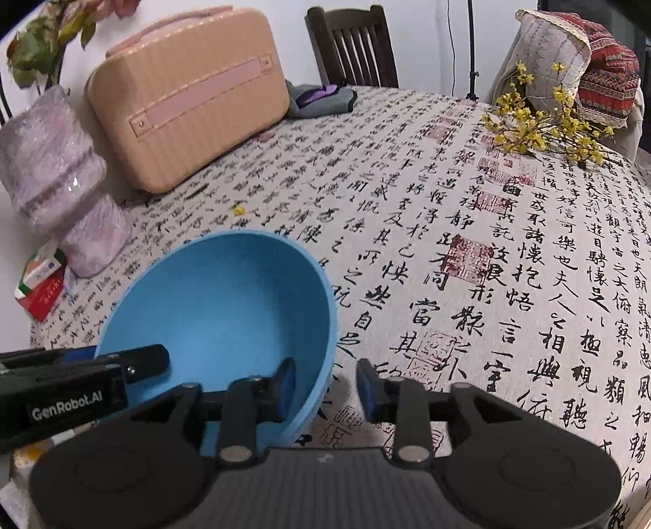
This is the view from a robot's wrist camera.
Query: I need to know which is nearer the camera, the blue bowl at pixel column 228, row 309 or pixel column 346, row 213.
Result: The blue bowl at pixel column 228, row 309, it seems.
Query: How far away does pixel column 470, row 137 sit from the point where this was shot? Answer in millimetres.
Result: About 374mm from the camera.
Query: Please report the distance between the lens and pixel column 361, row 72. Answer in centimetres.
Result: Approximately 80.2cm.
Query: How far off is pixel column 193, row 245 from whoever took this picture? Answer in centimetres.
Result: Somewhere near 19.1cm.
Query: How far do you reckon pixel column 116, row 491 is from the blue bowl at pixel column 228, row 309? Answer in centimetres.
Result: Around 17.3cm, point to point.
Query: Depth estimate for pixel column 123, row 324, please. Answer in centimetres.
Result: Close to 16.9cm.
